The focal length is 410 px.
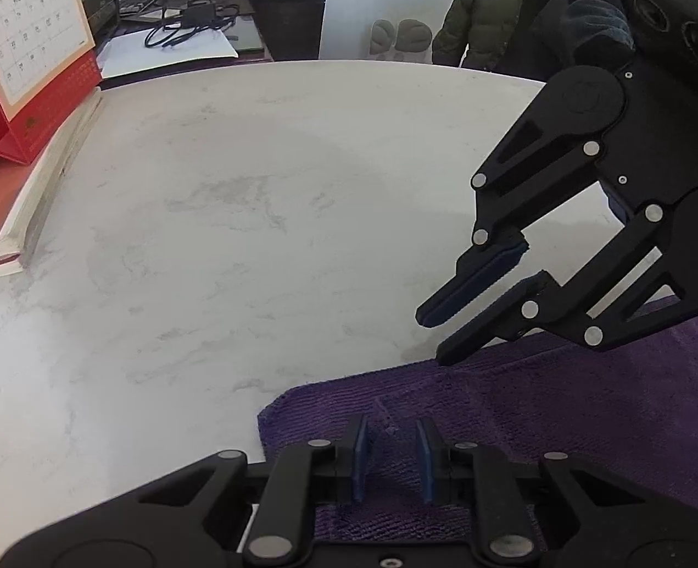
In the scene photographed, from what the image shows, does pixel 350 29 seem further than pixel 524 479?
Yes

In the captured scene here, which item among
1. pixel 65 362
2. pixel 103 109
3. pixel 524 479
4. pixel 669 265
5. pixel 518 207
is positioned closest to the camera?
pixel 524 479

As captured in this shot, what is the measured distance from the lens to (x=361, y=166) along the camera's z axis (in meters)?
0.307

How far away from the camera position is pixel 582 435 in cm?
17.5

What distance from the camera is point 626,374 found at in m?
0.201

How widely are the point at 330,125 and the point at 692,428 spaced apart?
0.370 metres

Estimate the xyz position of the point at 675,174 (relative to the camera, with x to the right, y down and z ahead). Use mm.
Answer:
(121, -46, 114)

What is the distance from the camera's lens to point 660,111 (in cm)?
12.0

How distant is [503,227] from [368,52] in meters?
1.961

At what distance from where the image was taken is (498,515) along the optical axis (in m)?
0.062

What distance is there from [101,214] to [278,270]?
0.147 m

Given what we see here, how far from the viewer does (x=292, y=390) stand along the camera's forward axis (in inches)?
7.12

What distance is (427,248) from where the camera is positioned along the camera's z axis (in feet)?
0.836

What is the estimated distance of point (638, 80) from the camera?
12.7cm

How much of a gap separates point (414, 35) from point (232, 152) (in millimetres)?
1898

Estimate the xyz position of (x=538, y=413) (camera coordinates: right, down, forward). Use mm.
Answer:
(95, 64, 182)

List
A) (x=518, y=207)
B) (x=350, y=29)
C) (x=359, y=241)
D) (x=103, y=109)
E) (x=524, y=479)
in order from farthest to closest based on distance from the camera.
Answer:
(x=350, y=29) → (x=103, y=109) → (x=359, y=241) → (x=518, y=207) → (x=524, y=479)

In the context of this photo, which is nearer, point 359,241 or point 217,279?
point 217,279

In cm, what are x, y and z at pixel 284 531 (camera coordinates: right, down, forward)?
(-1.2, 4.1, 6.0)

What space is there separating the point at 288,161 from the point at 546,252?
203 mm

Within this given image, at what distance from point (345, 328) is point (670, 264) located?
0.154 metres

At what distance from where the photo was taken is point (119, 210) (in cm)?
25.7

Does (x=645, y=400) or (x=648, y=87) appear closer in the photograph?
(x=648, y=87)
